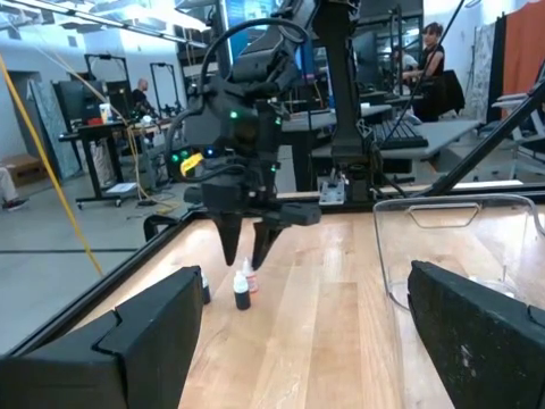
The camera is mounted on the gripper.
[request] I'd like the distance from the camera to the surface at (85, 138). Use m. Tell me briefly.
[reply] About 3.56m.
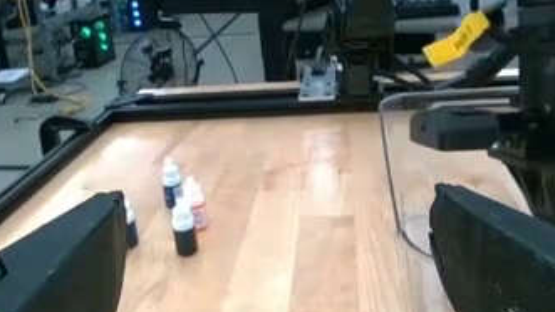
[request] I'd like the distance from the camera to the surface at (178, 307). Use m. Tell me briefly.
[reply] About 0.39m.
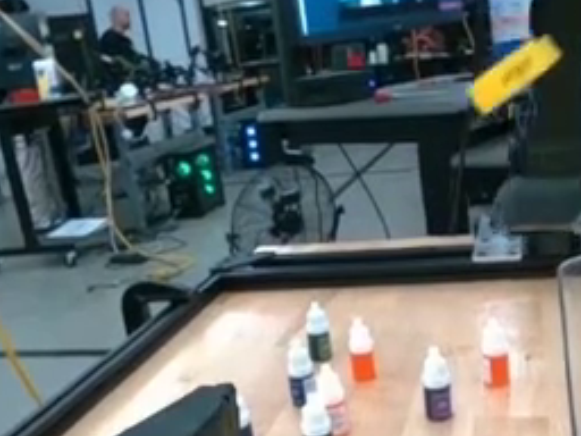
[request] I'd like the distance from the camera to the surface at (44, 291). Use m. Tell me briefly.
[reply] About 3.78m.
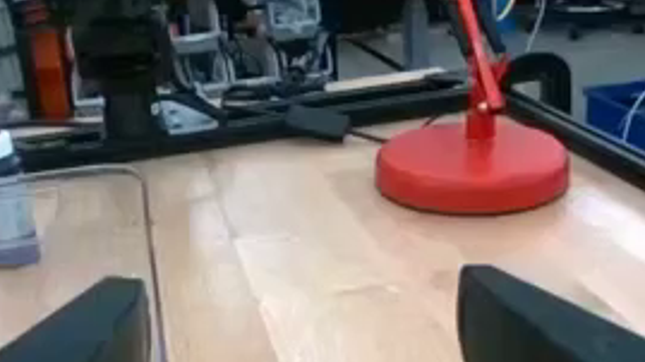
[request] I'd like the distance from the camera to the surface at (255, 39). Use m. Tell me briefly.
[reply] About 2.43m.
